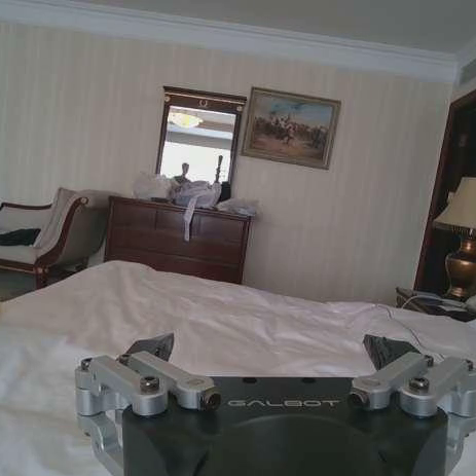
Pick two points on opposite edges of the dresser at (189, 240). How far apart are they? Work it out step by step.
True span ≈ 114.6 cm
Endpoints: (108, 228), (245, 249)
Span in the image = √((245 − 108)² + (249 − 228)²) = 139 px
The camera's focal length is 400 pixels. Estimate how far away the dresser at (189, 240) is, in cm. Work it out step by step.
Depth = focal length × true span / span in the image = 400 × 114.6 / 139 = 329.8 cm
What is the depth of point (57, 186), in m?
3.797
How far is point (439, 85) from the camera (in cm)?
355.3
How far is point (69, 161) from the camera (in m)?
3.777
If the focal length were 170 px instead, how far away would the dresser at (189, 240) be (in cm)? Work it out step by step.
Depth = focal length × true span / span in the image = 170 × 114.6 / 139 = 140.2 cm
